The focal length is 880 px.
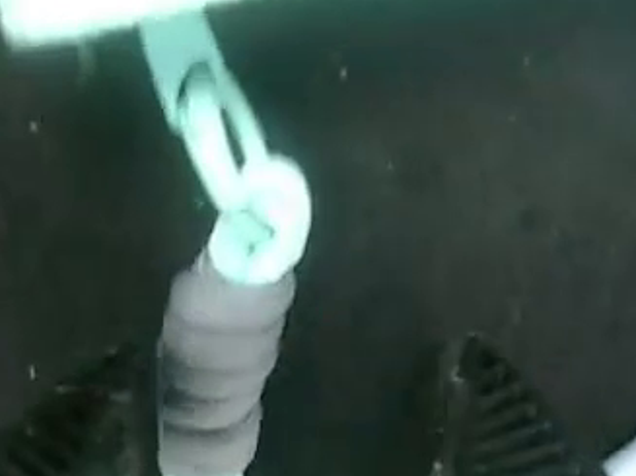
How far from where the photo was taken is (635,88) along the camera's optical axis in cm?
11.9

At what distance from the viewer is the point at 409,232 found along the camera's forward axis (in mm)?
125

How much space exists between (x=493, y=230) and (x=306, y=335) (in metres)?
0.030

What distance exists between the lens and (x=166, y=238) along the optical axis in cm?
12.4

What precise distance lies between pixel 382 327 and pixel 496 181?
1.06 inches

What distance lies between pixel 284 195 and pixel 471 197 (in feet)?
0.090

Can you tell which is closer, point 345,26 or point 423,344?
point 345,26

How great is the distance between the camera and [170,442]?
0.123 meters

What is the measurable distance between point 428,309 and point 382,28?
4.2 cm

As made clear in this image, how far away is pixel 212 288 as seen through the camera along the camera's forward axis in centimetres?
11.2

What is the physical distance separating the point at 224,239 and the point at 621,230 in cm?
5.6

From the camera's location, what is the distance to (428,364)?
0.443ft

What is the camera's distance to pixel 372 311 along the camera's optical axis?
0.131m

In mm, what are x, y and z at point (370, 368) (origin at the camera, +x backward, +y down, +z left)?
(-135, 20, -8)

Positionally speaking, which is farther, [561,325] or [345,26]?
[561,325]

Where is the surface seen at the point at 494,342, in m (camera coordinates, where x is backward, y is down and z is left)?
(-0.134, 0.015, -0.026)

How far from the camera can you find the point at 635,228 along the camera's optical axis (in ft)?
0.420

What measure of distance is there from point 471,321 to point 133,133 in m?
0.056

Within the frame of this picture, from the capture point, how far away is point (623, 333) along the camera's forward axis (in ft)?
0.442

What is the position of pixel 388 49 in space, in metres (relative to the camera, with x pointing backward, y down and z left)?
(-0.114, -0.024, -0.009)
